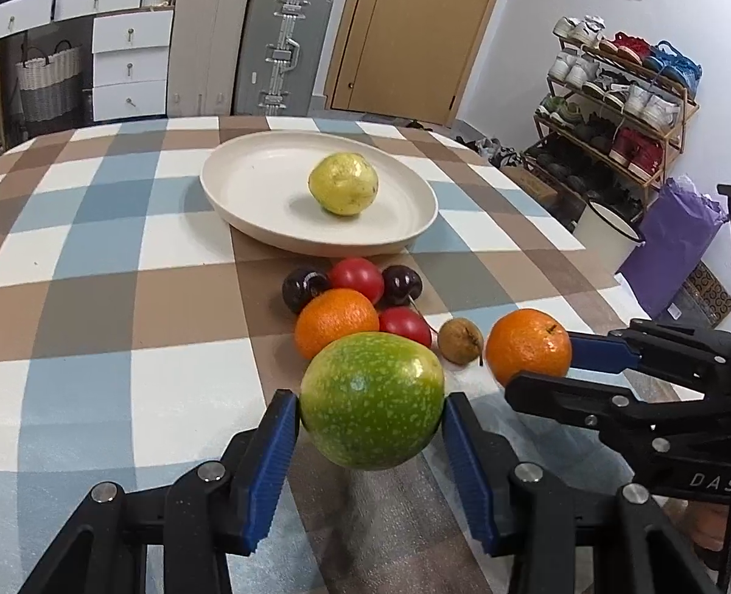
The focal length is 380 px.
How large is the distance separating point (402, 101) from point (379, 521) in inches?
93.99

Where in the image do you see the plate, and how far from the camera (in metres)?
[234,189], 0.290 metres

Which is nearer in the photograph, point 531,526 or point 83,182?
point 531,526

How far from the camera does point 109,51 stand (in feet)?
3.21

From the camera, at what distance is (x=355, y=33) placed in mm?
1704

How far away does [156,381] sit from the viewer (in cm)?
15.8

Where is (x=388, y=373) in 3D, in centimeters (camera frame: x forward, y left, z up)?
(10.7, -0.7, -2.2)

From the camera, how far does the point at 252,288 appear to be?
22.1 centimetres

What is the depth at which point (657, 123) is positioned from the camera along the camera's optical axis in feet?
3.04

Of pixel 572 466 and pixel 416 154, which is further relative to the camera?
pixel 416 154

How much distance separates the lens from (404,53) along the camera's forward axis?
1876 millimetres

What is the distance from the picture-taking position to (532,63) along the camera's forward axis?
1.65 meters

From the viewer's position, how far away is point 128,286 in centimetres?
19.5

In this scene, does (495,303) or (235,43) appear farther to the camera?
(235,43)

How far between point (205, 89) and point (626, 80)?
174.3 centimetres

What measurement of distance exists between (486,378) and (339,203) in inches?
6.36

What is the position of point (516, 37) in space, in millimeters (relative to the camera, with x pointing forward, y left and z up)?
(1702, -891, 1551)

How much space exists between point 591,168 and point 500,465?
1719 millimetres
